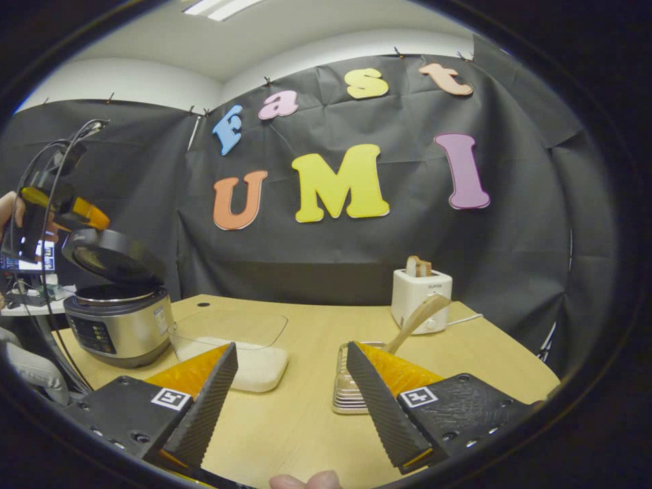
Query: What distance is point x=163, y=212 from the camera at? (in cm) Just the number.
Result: 96.5
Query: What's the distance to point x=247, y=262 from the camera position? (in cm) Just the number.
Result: 91.7
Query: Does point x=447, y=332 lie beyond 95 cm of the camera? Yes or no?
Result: No
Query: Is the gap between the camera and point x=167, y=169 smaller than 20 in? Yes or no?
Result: No
